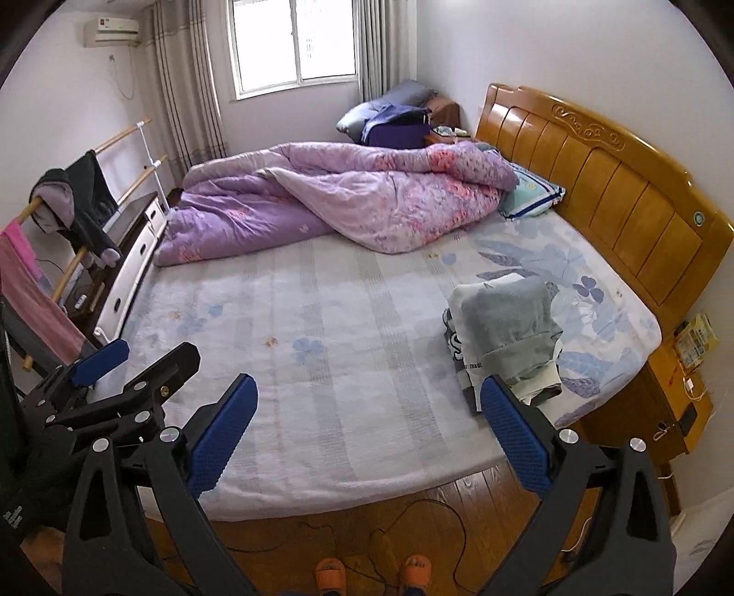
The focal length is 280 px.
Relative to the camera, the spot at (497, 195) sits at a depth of 106 centimeters.
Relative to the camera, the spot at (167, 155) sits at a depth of 234 centimeters.
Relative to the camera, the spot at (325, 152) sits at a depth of 127 centimeters.
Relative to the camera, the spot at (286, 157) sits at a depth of 134 centimeters.
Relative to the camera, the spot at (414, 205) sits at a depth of 100 centimeters.
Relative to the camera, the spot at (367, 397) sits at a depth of 62 centimeters.
